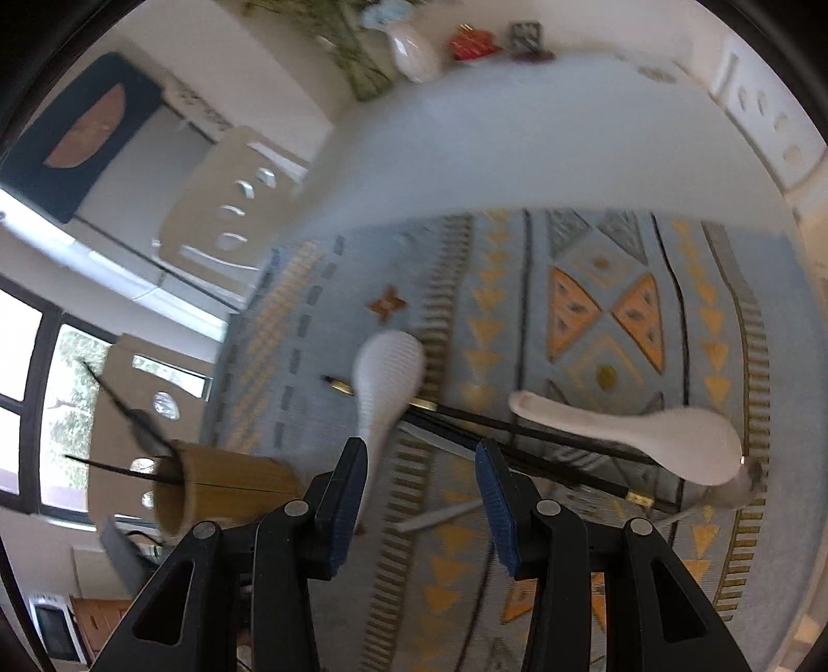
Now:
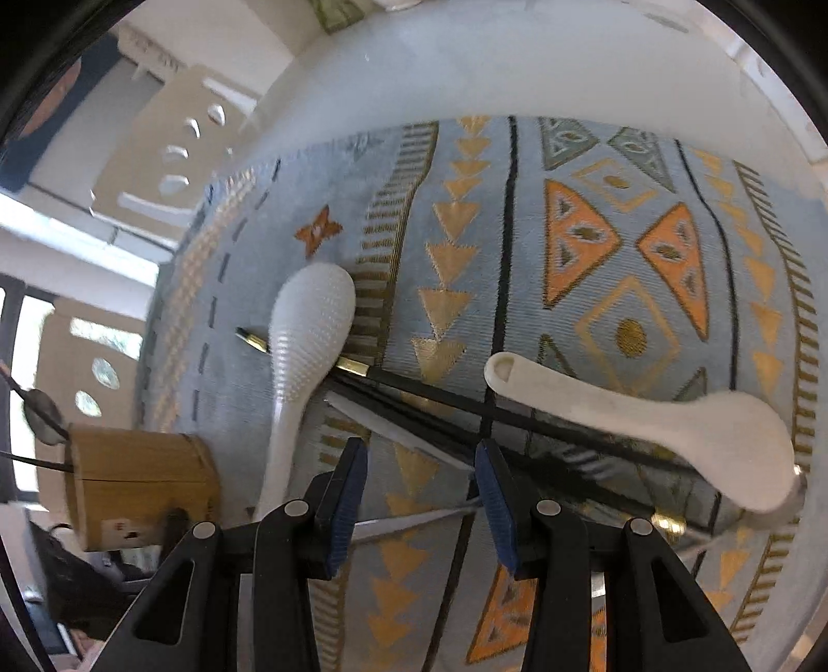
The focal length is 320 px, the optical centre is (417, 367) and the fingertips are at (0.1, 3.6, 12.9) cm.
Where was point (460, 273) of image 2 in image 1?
[493, 340]
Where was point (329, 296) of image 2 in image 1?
[404, 355]
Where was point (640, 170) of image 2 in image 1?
[621, 249]
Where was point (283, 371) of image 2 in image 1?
[369, 408]
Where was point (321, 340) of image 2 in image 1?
[400, 386]
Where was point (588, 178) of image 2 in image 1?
[580, 263]
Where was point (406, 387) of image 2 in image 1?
[459, 416]
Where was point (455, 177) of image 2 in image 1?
[488, 266]
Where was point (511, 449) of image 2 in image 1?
[529, 453]
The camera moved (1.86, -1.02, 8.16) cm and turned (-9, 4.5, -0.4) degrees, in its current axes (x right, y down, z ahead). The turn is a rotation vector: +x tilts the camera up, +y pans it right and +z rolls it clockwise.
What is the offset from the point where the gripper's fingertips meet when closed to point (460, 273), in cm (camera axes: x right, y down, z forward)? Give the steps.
In image 1: (493, 340)
Lens distortion: too large to triangulate
Estimated depth ≈ 15.8 cm
Right of the camera ≈ 2.2 cm
Down from the camera ≈ -4.8 cm
Offset = (right, down, depth) - fingertips = (2.2, -4.8, 15.8) - (0.1, 3.6, 12.9) = (2.1, -8.4, 2.9) cm
If I closed now, would that point be between the fingertips? no
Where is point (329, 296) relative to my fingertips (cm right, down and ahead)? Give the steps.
In image 1: (404, 355)
Lens distortion: too large to triangulate
Estimated depth ≈ 17.6 cm
Right of the camera ≈ -5.0 cm
Down from the camera ≈ -4.0 cm
Offset = (right, down, depth) - fingertips = (-5.0, -4.0, 17.6) - (0.1, 3.6, 12.9) = (-5.1, -7.6, 4.7) cm
If I closed now, would that point be between the fingertips? no
